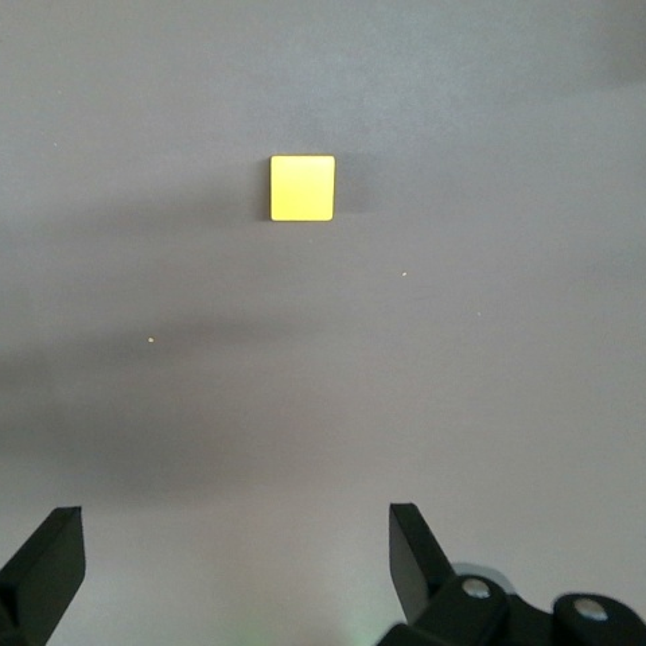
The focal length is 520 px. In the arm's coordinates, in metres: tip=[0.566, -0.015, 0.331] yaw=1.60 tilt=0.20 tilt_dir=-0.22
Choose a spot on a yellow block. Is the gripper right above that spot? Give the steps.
Yellow block: at (302, 178)
Spot straight below the gripper: (273, 278)
Error right in the picture: about 0.025 m
Error up in the picture: about 0.090 m
Picture right, in the arm's axes = (cos(yaw), sin(yaw)) = (cos(1.60), sin(1.60)) = (-0.029, 1.000)
Picture up, in the arm's axes = (-sin(yaw), cos(yaw)) = (-1.000, -0.029)
Move = error right * picture right + error up * picture up = 0.025 * (-0.029, 1.000) + 0.090 * (-1.000, -0.029) = (-0.091, 0.022) m
New position = tip + move = (0.566, -0.015) + (-0.091, 0.022) = (0.475, 0.007) m
Distance to move = sqrt((-0.091)^2 + 0.022^2) = 0.094 m
Lined up (within 0.02 m)? 0.094 >= 0.02, so no
